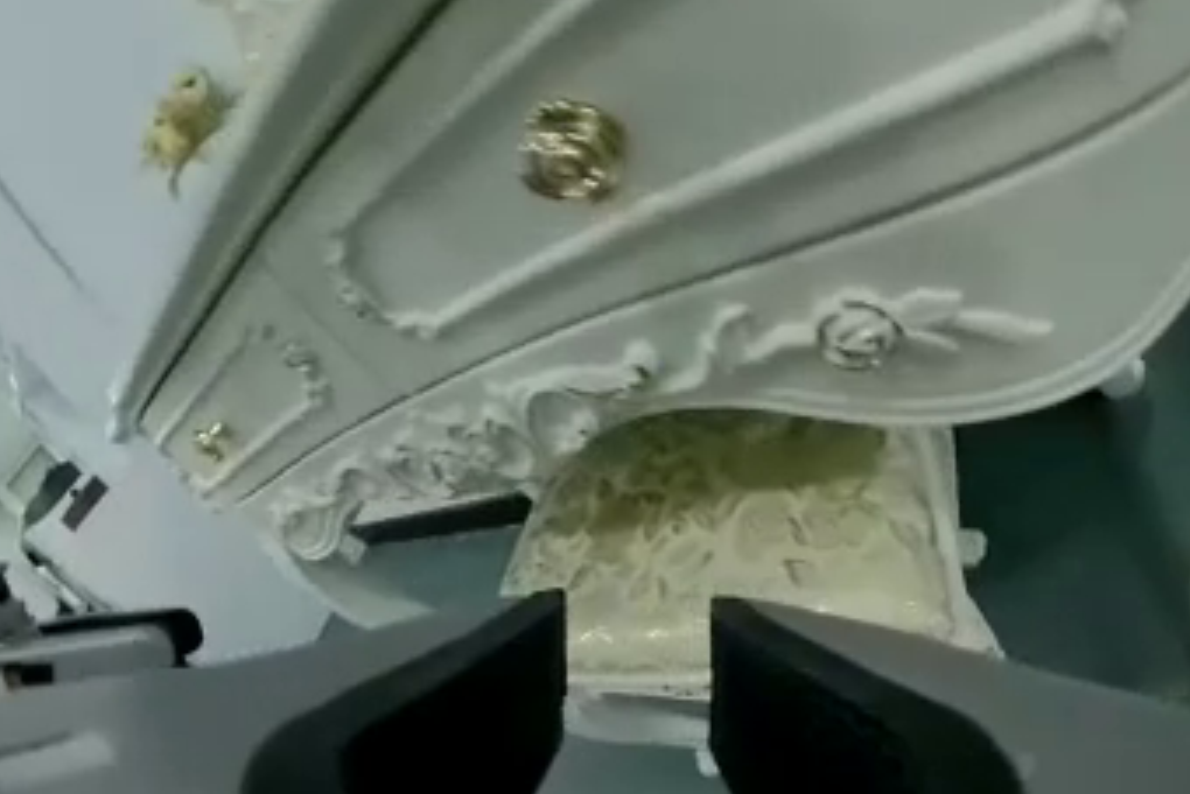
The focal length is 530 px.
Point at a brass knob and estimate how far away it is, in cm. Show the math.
Pixel: (572, 145)
Opposite edges: (574, 103), (574, 201)
Span in the image = 201 - 103 = 98 px
Real span: about 2.6 cm
Depth = focal length * real span / span in the image = 530 * 2.6 / 98 = 14.1 cm
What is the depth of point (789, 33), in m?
0.113
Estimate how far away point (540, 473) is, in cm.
29.7
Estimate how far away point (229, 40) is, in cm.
54.4
